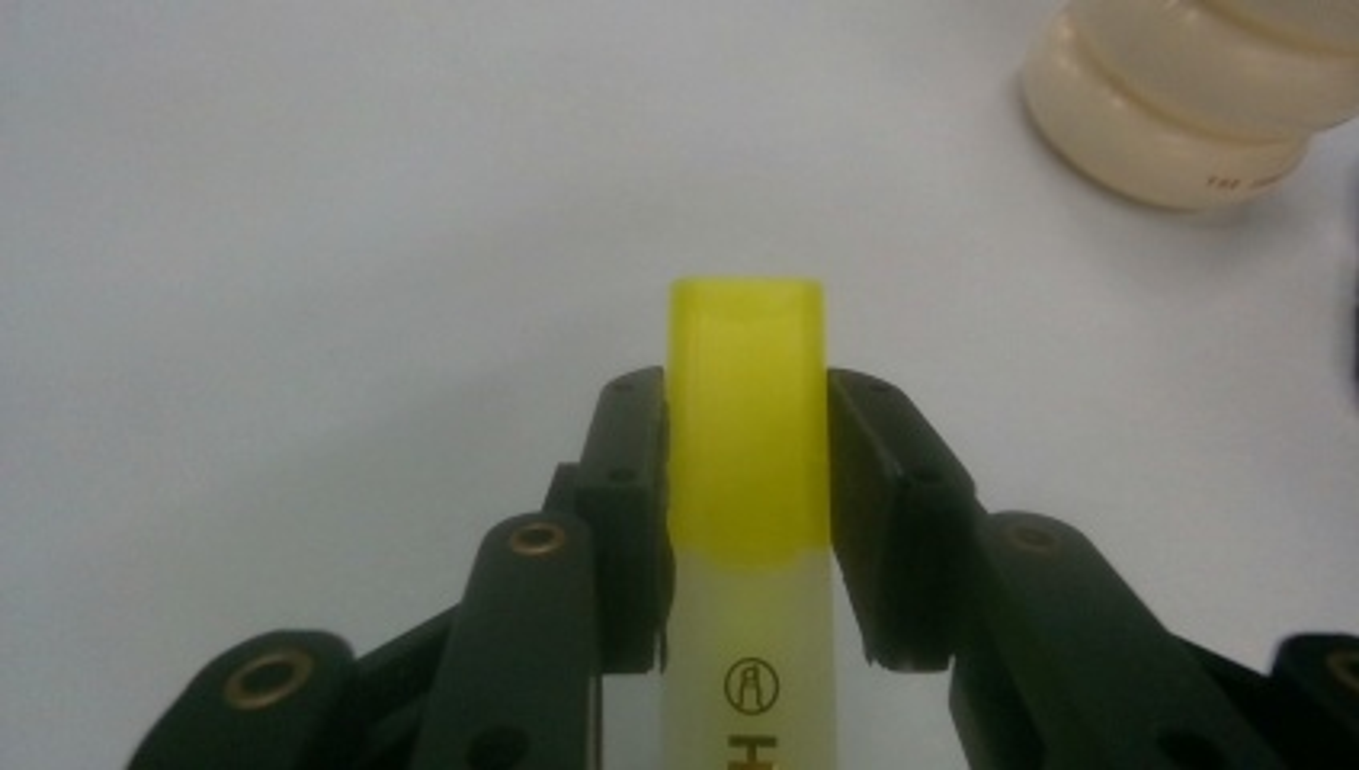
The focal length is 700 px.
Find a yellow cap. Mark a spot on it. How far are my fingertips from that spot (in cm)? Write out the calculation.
Where the fingertips would meet: pixel (739, 431), depth ≈ 11.4 cm
Yellow cap: pixel (748, 360), depth ≈ 9.4 cm
Ahead = object depth − fingertip depth = 9.4 − 11.4 = -2.0 cm
Right of the fingertips ≈ 0.0 cm
Down from the fingertips ≈ -1.1 cm
Straight-line distance = √(ahead² + right² + down²) = √((-2.0)² + 0.0² + (-1.1)²) = 2.3 cm
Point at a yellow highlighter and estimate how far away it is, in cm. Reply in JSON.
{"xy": [748, 701], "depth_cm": 8.3}
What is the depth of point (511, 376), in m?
0.186
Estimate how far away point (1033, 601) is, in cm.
6.0
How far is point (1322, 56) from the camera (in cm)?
20.1
